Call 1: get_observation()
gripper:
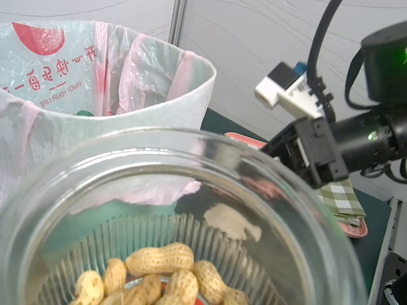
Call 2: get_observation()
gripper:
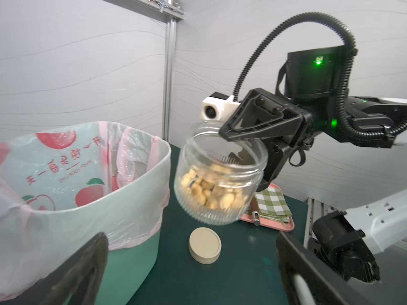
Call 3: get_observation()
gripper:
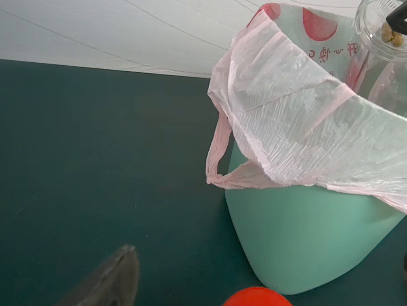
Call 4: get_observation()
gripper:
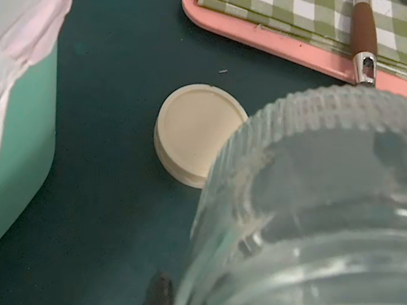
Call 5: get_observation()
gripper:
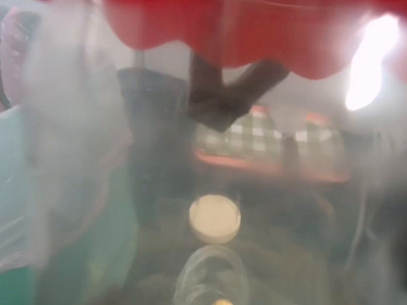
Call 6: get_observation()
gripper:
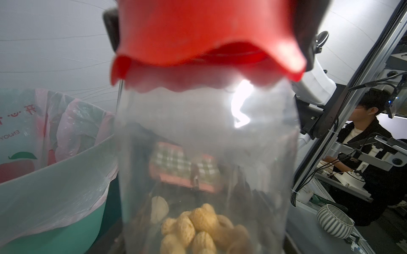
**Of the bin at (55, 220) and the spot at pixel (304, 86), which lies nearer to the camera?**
the bin at (55, 220)

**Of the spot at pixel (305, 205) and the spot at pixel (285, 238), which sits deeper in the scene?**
the spot at pixel (305, 205)

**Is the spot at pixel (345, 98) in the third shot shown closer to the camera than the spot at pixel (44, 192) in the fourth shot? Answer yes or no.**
yes

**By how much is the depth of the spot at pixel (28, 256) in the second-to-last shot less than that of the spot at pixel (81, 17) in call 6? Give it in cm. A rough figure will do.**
38 cm

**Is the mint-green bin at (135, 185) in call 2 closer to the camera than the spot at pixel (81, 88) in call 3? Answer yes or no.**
yes

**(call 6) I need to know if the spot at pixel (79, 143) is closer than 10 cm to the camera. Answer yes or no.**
no

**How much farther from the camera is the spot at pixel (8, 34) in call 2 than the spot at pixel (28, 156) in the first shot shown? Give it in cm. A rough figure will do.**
21 cm

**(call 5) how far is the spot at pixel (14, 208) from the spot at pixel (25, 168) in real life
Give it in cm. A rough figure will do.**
2 cm

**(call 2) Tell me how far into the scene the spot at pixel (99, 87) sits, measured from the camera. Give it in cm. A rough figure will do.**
59 cm

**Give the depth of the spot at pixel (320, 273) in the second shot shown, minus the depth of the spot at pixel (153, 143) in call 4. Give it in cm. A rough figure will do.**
-26 cm

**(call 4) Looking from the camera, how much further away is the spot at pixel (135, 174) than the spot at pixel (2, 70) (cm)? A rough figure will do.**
21 cm

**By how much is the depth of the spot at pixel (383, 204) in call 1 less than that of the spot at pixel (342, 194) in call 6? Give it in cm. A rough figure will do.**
32 cm

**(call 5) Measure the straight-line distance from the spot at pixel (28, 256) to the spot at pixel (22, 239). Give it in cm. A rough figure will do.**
1 cm

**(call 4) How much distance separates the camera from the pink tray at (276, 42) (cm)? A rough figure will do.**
40 cm

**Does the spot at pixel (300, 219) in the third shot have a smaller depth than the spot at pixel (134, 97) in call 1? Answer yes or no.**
yes

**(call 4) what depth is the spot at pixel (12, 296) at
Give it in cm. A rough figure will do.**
27 cm

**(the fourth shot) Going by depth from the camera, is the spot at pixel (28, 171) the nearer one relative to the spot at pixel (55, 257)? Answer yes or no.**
yes

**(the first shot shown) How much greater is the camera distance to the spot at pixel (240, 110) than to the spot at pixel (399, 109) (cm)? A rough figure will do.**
56 cm

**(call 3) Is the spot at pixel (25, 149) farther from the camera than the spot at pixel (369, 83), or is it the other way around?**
the spot at pixel (25, 149)

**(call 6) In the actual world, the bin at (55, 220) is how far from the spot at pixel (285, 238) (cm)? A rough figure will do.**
22 cm

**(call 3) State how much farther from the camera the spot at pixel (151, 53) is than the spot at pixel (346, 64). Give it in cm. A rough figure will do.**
26 cm

